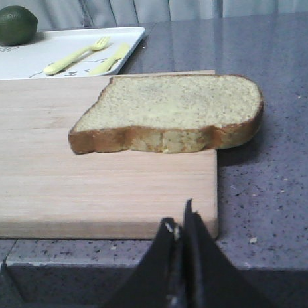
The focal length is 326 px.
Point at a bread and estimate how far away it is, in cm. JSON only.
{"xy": [172, 109], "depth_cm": 25.9}
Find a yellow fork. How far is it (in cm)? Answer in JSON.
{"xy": [75, 56], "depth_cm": 49.0}
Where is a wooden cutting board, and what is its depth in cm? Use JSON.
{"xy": [66, 172], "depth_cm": 22.7}
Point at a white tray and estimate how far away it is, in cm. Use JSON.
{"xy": [26, 54], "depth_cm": 55.6}
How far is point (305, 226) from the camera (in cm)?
19.0
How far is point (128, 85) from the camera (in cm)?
31.4
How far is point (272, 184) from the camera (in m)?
0.22
